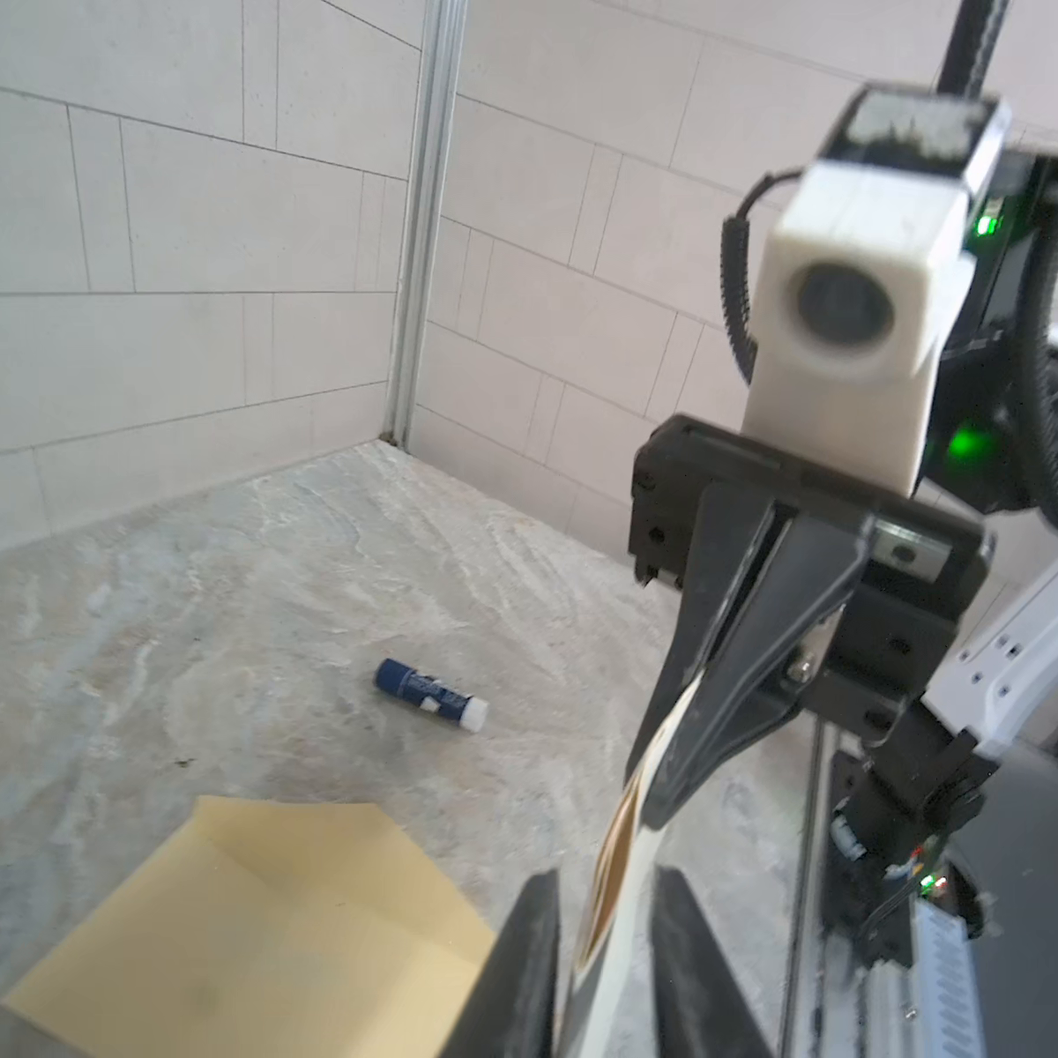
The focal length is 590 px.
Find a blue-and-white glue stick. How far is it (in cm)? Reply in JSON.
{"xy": [398, 681], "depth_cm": 50.3}
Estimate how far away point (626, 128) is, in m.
0.69
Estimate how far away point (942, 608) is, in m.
0.17
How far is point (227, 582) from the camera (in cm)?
56.5
